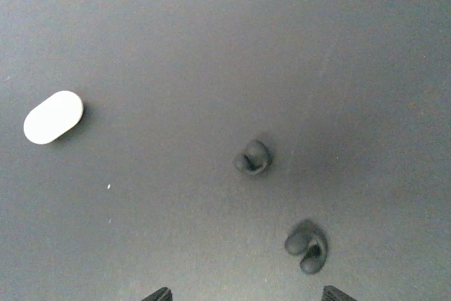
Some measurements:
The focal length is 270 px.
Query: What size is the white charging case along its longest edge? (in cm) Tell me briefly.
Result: Roughly 7.0 cm.
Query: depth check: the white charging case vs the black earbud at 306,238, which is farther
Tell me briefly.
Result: the white charging case
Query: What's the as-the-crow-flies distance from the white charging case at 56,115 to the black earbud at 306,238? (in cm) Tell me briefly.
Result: roughly 26.6 cm
